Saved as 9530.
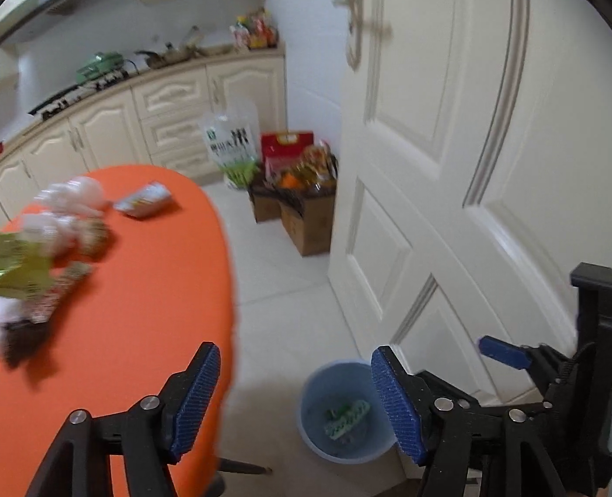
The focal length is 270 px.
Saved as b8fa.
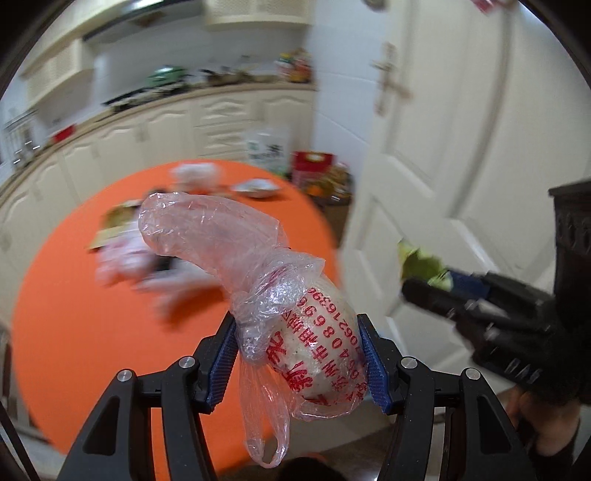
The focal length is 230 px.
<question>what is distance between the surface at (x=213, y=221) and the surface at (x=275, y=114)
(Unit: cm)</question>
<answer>164.5 cm</answer>
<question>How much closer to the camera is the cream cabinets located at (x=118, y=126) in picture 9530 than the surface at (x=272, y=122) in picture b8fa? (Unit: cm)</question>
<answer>45.3 cm</answer>
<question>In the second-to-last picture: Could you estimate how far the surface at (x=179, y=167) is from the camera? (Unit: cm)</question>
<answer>135.7 cm</answer>
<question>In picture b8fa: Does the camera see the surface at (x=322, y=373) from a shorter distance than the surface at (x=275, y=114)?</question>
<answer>Yes</answer>
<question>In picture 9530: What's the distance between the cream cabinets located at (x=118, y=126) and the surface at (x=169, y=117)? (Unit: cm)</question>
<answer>28.0 cm</answer>
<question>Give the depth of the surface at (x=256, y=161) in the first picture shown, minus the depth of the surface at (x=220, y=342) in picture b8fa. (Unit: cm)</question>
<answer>135.6 cm</answer>
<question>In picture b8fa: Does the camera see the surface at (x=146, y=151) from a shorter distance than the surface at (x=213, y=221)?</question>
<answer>No</answer>
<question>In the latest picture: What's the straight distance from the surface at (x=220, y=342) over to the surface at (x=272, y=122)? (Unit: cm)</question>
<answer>170.7 cm</answer>
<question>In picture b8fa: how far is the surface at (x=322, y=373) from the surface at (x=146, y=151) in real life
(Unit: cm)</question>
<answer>185.9 cm</answer>
